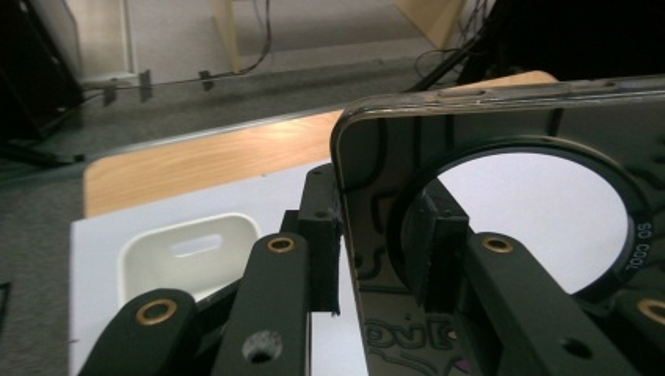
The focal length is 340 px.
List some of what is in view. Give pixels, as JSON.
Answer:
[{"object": "phone case", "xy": [502, 124]}]

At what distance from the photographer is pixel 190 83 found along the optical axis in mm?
1552

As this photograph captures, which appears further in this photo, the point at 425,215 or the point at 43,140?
the point at 43,140

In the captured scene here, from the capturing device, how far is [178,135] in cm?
135.4

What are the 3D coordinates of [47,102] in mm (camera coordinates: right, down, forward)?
(-1059, -317, 1260)

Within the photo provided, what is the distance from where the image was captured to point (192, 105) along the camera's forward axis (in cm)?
146.7

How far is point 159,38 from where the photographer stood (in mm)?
1749

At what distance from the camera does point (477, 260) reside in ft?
0.22

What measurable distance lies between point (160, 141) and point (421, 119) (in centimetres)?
143.2

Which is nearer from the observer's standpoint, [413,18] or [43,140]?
[43,140]

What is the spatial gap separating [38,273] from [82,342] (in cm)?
94.1

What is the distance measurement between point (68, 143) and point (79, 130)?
0.229 feet

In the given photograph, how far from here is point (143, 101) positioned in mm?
1454

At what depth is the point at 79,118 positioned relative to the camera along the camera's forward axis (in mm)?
1356

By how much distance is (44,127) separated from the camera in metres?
1.26

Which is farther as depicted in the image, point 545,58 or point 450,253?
point 545,58

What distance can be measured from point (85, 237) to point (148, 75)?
4.814 feet

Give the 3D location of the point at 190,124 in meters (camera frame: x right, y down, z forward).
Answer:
(-0.578, -0.259, 1.397)
